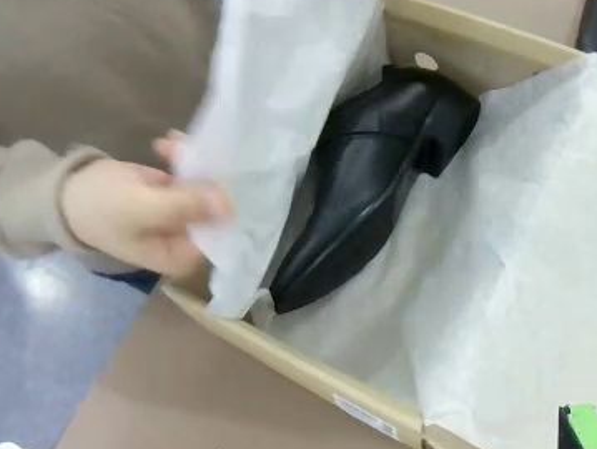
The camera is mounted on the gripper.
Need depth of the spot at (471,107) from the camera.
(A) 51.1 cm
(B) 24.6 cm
A
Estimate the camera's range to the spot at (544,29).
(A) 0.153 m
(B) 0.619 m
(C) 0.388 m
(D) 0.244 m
B
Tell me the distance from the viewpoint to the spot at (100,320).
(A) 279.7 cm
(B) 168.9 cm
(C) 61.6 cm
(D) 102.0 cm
B
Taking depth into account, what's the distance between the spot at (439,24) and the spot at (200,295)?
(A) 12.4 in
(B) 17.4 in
A
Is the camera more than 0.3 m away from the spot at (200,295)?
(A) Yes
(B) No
A
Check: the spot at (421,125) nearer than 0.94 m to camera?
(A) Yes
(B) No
A
